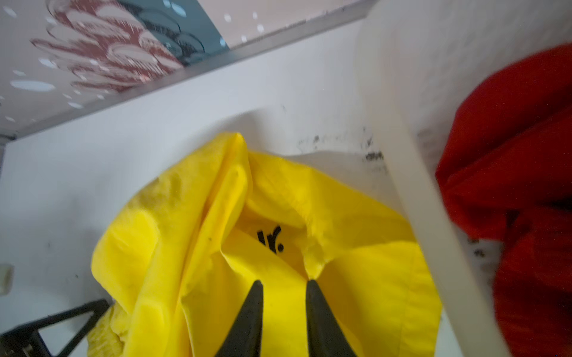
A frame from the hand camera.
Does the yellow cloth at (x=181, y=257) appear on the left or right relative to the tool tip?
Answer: left
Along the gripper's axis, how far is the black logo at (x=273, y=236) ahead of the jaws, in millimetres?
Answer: 85
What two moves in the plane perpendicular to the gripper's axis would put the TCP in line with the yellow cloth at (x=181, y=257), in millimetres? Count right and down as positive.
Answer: (-85, 45)
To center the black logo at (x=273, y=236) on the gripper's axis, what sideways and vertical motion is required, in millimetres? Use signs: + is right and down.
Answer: (-9, 47)
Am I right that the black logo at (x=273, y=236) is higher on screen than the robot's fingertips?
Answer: Yes
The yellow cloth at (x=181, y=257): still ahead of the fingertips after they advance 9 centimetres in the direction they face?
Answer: No
